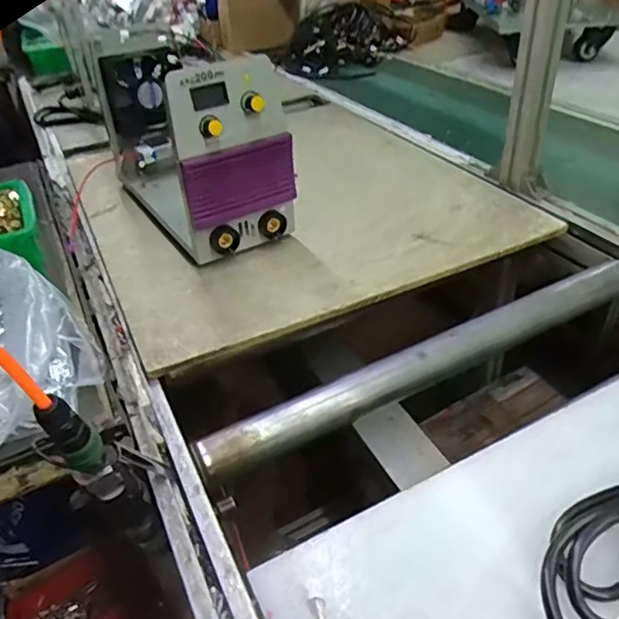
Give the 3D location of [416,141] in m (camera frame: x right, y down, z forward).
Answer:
(0.206, -0.324, 1.059)

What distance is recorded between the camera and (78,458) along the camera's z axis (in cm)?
40.0

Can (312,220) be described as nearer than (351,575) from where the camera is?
No

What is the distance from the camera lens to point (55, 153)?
1.109 meters

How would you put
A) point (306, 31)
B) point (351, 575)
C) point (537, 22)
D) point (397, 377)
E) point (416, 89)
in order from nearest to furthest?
point (351, 575) < point (397, 377) < point (537, 22) < point (416, 89) < point (306, 31)

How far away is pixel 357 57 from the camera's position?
156.1 centimetres

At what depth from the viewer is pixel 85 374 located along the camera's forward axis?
0.573m

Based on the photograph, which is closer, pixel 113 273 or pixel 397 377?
pixel 397 377

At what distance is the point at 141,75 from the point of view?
2.909 ft

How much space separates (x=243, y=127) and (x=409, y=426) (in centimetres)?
48.2

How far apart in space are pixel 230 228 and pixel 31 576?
551 mm

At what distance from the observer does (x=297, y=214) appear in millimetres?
825

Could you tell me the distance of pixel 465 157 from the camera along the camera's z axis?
974 mm

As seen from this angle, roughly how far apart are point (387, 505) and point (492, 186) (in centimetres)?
57.5

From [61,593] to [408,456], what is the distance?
52.4 centimetres

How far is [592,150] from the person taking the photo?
969 millimetres

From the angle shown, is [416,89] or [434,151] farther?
[416,89]

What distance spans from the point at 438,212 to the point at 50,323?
56.2cm

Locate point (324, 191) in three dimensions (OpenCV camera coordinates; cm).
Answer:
(2.4, -19.3, 89.3)

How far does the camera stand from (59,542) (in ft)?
2.566

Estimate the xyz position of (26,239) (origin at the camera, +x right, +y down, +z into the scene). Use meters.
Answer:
(-0.379, -0.094, 0.736)

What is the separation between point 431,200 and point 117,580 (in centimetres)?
69.7

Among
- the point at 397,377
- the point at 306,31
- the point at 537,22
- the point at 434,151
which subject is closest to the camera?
the point at 397,377
